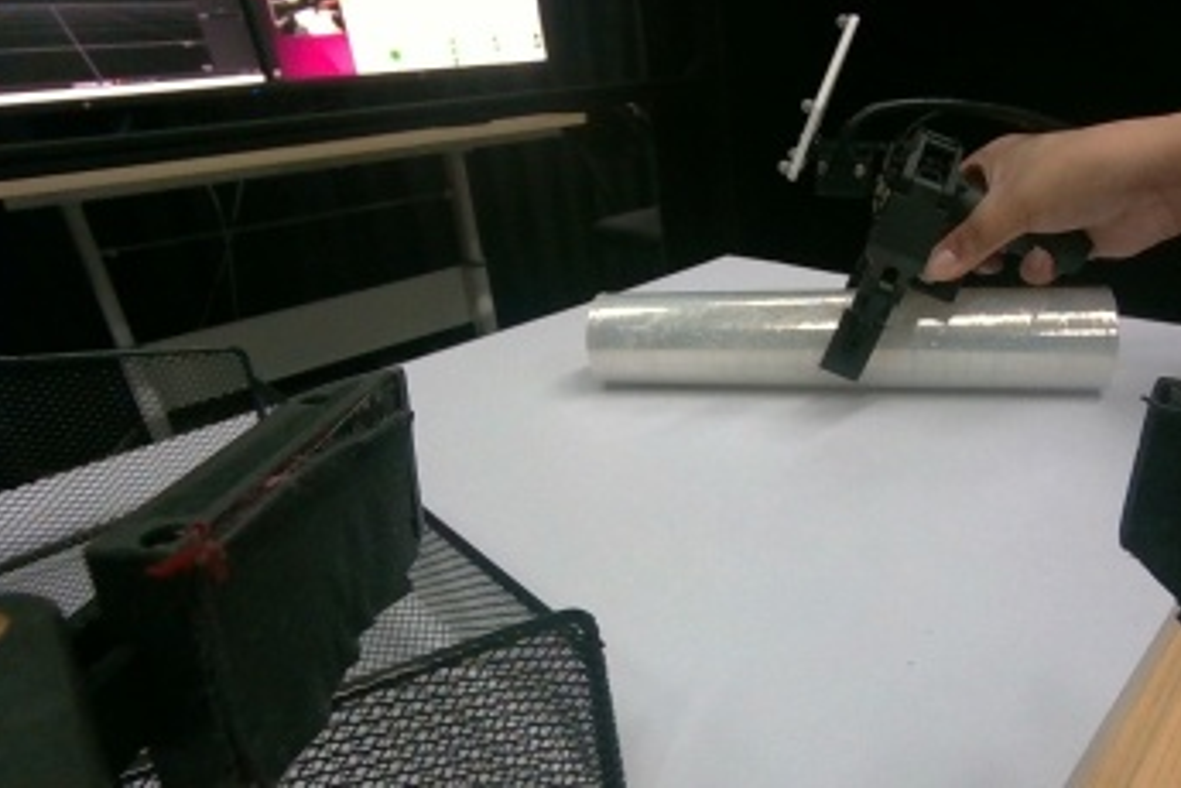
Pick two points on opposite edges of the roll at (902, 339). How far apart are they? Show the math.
True size ≈ 30.9 cm
Opposite edges: (587, 339), (1117, 339)
Size in the image = 1117 − 587 = 530 px
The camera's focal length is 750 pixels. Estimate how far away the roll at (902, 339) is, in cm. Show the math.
Depth = focal length × true size ÷ size in the image = 750 × 30.9 ÷ 530 = 43.7 cm
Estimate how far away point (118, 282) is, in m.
1.475
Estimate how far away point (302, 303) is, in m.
1.662
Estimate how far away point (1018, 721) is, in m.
0.224
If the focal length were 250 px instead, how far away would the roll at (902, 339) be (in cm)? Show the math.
Depth = focal length × true size ÷ size in the image = 250 × 30.9 ÷ 530 = 14.6 cm
